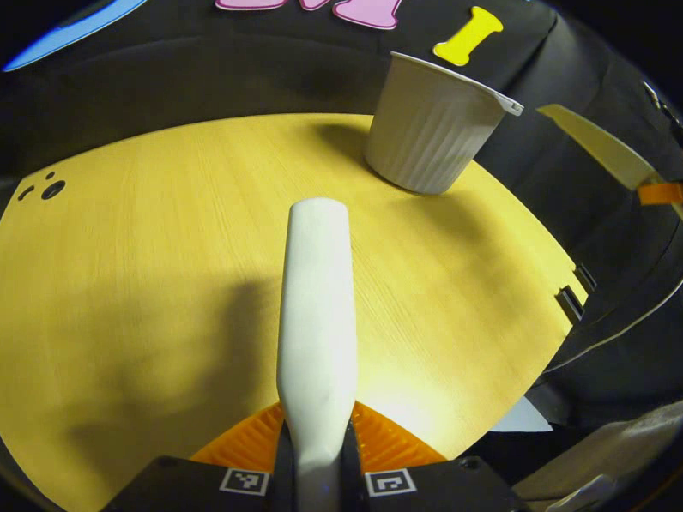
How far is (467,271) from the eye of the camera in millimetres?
291

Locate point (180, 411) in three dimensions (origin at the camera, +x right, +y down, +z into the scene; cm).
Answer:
(-11.4, 12.6, 14.2)

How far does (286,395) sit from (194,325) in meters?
0.14

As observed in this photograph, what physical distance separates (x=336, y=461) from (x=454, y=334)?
19.1 cm

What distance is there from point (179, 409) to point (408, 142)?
1.240 ft

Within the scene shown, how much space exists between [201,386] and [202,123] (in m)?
0.45

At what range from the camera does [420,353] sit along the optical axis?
0.22 metres

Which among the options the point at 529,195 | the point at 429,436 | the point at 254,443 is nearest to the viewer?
the point at 254,443

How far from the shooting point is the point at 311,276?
116 millimetres

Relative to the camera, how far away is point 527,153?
0.45 m

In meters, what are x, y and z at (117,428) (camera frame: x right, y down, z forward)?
(-0.169, 0.147, 0.114)

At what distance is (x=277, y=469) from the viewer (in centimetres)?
6.5

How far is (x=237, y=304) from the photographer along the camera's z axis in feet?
0.68

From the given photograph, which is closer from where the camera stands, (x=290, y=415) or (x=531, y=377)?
(x=290, y=415)

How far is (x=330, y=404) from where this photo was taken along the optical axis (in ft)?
0.29

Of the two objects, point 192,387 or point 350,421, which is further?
point 192,387

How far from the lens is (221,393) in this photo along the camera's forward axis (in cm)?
16.0

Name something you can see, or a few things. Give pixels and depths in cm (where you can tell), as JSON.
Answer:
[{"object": "bin", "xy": [431, 136], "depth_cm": 28.0}, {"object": "raised dustpan", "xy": [611, 158]}, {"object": "black clip", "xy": [571, 301]}, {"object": "white broom", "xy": [317, 308], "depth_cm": 10.8}, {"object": "yellow desktop", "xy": [152, 291], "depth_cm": 19.5}]
